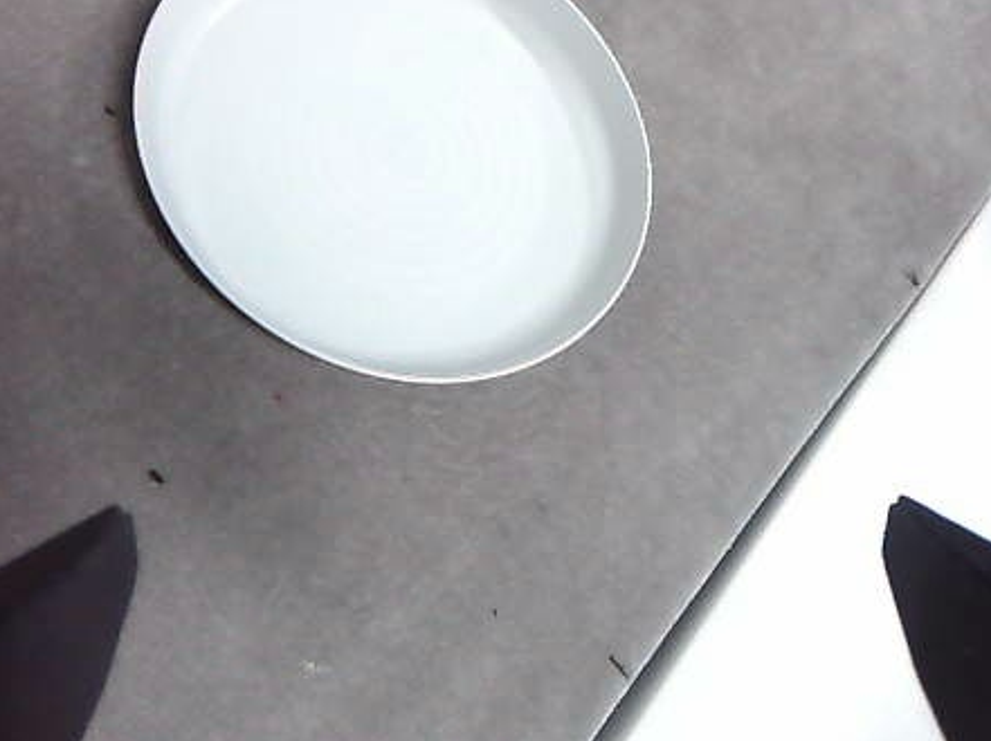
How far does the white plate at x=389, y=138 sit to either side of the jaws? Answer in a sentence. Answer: Seen from the wrist camera, the white plate at x=389, y=138 is offset from the fingertips by 4.6 centimetres to the left.
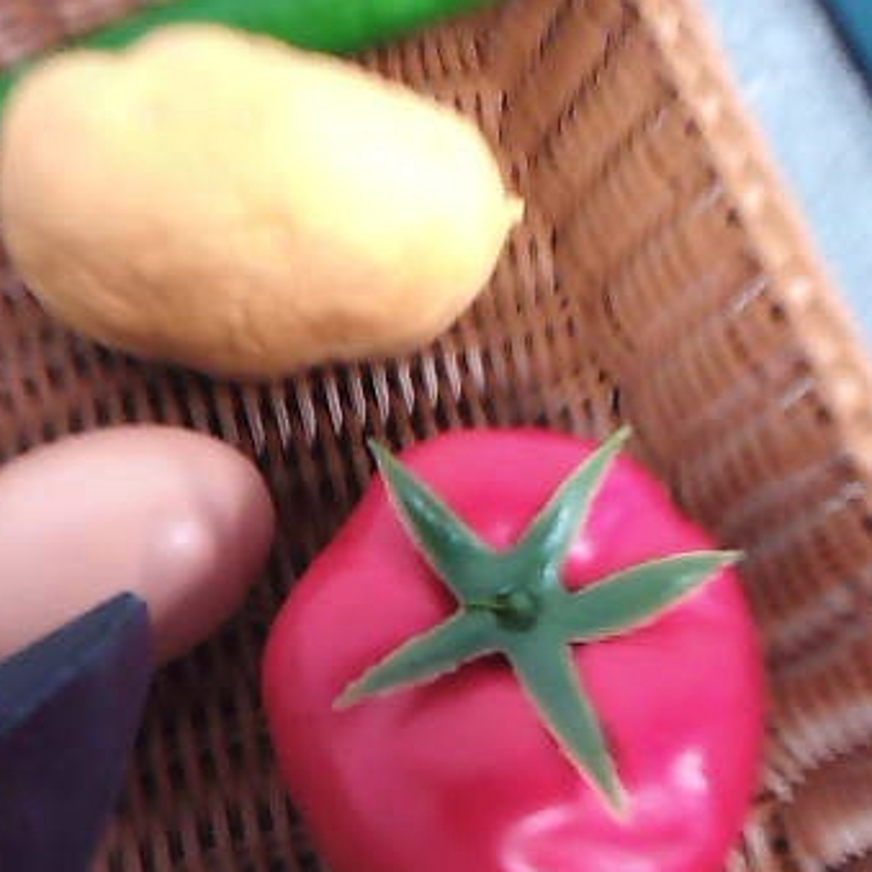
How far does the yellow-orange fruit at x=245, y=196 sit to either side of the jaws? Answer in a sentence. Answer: Seen from the wrist camera, the yellow-orange fruit at x=245, y=196 is offset from the fingertips by 5.5 centimetres to the left.
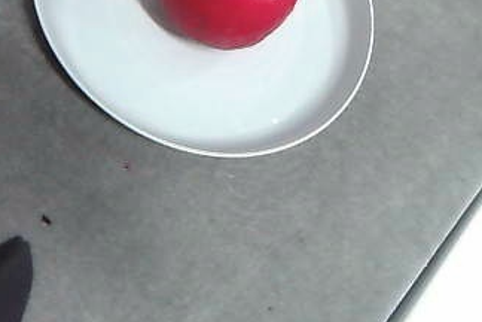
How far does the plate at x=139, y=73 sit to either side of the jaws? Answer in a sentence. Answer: Seen from the wrist camera, the plate at x=139, y=73 is offset from the fingertips by 7.3 centimetres to the left.
